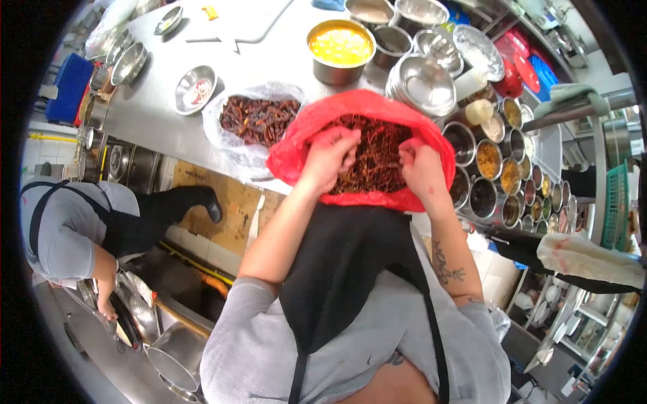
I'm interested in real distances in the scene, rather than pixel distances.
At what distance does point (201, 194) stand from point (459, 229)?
4.856 ft

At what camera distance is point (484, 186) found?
1.565ft

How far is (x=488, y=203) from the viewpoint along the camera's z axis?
48.6 centimetres

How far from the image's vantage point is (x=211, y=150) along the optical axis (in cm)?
49.7

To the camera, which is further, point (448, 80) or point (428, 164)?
point (448, 80)

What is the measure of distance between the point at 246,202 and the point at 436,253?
3.997ft

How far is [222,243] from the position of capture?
1.29 metres

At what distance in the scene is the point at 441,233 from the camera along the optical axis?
333mm

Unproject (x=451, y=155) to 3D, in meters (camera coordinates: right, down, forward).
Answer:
(0.213, -0.082, 0.342)

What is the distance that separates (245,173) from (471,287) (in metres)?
0.54

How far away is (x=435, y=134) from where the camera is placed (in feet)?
1.05

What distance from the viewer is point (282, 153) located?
1.048ft

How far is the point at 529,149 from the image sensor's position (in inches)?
27.38

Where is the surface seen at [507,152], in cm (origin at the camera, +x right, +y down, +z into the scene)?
(51.1, -14.1, 46.0)

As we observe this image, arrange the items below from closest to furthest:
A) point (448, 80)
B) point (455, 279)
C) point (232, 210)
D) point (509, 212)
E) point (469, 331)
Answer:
point (469, 331)
point (455, 279)
point (448, 80)
point (509, 212)
point (232, 210)

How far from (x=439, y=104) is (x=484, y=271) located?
1.80 meters

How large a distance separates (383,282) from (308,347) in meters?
0.13

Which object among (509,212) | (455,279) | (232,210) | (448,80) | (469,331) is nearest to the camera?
(469,331)

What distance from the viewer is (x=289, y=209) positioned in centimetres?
34.1

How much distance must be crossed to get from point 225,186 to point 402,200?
3.989 feet

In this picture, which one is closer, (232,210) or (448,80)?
(448,80)

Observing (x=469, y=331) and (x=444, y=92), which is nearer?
(x=469, y=331)

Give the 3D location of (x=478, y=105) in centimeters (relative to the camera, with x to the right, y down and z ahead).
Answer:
(33.4, -22.4, 37.2)
